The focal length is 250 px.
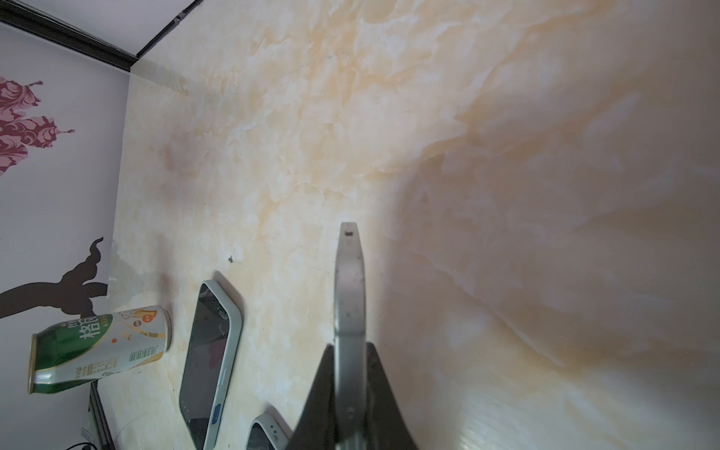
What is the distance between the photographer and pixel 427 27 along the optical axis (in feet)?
0.455

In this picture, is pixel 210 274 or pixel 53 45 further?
pixel 53 45

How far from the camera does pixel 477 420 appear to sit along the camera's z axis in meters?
0.113

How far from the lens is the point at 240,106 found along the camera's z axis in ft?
0.847

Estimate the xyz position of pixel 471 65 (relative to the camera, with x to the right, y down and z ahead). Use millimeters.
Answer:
(60, -68, 123)

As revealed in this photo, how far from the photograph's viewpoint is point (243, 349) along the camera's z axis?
0.752 ft

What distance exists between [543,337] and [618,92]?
0.091m

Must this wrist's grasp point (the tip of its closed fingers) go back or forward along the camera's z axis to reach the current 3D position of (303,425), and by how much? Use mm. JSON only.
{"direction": "back", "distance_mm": 34}

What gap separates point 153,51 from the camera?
46.5 cm

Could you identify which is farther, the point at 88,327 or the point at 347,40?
the point at 88,327

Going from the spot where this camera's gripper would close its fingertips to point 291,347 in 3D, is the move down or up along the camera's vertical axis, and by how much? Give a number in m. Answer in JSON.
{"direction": "down", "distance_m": 0.044}

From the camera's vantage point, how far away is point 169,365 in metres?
0.331

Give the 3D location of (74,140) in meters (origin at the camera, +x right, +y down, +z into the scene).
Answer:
(-0.618, -0.152, 0.564)

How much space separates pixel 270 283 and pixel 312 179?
0.090 meters

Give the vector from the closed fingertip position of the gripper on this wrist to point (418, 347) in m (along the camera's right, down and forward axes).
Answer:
(0.037, 0.015, 0.037)

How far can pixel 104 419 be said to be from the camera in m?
0.523

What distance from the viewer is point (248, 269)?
0.760 ft

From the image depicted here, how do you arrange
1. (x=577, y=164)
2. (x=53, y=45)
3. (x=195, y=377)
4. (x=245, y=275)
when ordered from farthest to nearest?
(x=53, y=45), (x=195, y=377), (x=245, y=275), (x=577, y=164)

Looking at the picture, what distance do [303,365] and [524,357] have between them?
5.49 inches

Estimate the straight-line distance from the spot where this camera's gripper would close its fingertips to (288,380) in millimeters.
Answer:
126

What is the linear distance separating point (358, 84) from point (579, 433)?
189 mm

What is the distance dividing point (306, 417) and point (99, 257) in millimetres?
823

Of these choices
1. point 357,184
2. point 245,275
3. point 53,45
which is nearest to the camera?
point 357,184

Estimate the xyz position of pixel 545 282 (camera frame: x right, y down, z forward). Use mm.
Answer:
(79, 26, 101)

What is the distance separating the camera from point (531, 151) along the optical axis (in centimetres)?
10.7

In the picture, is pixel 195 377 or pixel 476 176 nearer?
pixel 476 176

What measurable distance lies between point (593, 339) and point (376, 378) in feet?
0.274
